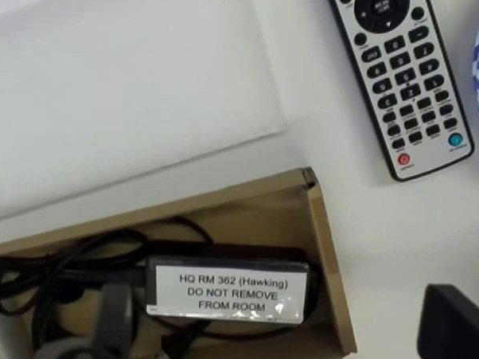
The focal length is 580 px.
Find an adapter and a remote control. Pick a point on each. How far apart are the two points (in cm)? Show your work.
Adapter: pixel (229, 294), depth ≈ 38.4 cm
Remote control: pixel (399, 65), depth ≈ 34.0 cm
Offset across the image ≈ 16.6 cm
Depth offset = 38.4 − 34.0 = 4.4 cm
Distance = √(offset across the image² + depth offset²) = √(16.6² + 4.4²) = 17.2 cm
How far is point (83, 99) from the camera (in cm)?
38.6
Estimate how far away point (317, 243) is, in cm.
36.0
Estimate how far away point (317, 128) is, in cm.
37.5
